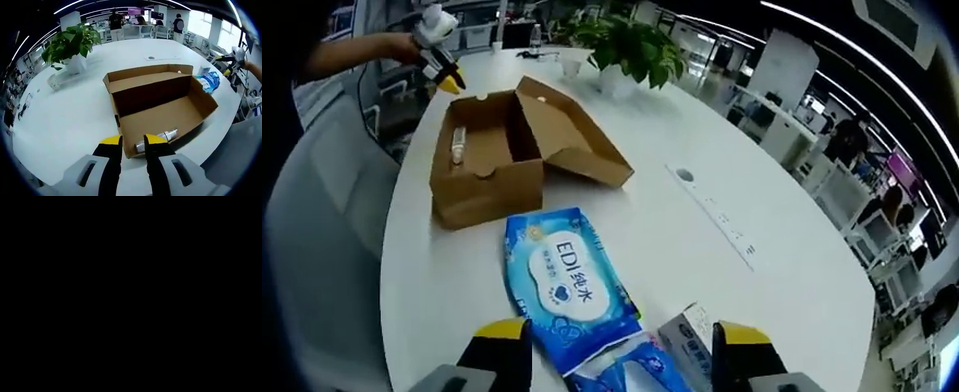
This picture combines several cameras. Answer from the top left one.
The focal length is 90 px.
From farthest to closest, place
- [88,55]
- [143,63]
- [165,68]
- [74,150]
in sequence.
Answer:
[88,55]
[143,63]
[165,68]
[74,150]

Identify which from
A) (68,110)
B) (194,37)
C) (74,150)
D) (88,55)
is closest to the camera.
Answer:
(74,150)

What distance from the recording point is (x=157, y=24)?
2272mm

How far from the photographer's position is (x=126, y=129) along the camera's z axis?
0.23 m

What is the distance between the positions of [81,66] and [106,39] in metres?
2.80

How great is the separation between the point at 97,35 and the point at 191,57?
0.78 meters

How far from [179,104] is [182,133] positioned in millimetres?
109

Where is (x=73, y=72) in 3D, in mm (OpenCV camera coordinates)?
(-369, -152, 421)

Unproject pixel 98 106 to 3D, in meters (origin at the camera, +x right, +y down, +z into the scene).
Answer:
(-0.126, 0.034, 0.288)

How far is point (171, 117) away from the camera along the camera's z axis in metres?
0.25

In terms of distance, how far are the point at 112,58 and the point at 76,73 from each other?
0.25m

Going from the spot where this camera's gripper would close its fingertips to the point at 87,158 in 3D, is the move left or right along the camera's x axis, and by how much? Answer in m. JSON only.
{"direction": "left", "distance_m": 0.038}

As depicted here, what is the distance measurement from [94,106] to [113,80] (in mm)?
129

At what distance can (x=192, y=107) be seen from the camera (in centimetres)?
27.5

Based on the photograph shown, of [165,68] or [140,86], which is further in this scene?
[165,68]

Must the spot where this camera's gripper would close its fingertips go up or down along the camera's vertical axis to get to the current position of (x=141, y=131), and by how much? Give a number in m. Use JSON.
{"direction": "down", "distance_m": 0.046}

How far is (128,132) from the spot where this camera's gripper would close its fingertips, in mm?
115

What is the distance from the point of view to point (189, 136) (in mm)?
211

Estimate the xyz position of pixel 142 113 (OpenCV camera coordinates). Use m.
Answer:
(0.027, 0.049, 0.268)

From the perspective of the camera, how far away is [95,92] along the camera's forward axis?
33.2 cm

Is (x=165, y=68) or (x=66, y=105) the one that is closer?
(x=66, y=105)

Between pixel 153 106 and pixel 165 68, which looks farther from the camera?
pixel 165 68

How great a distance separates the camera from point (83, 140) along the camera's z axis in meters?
0.21

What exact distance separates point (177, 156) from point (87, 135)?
254 mm

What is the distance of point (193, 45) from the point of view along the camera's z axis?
129.55 inches

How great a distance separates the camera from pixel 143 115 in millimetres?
262

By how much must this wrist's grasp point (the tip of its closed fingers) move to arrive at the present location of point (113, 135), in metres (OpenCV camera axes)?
(-0.056, 0.059, 0.102)
